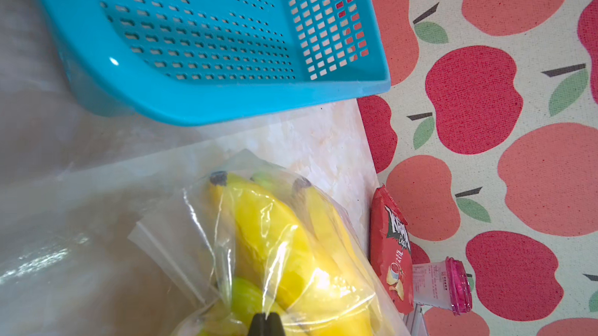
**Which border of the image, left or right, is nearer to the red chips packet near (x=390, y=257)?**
right

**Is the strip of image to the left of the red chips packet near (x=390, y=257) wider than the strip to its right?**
yes

